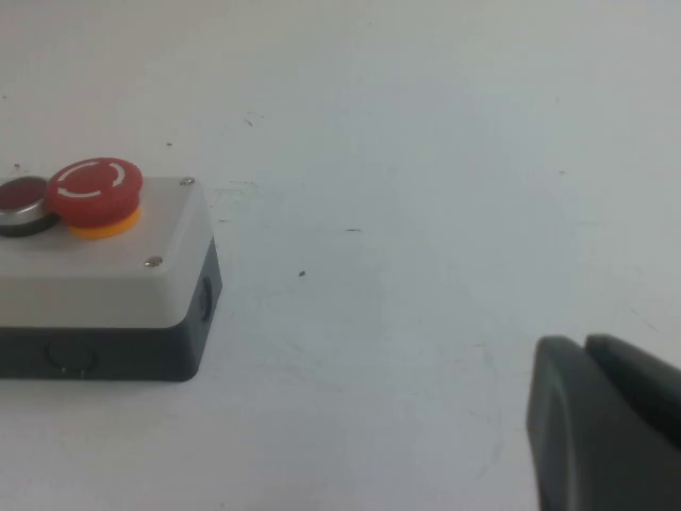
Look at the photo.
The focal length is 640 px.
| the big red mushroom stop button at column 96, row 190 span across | 4 centimeters |
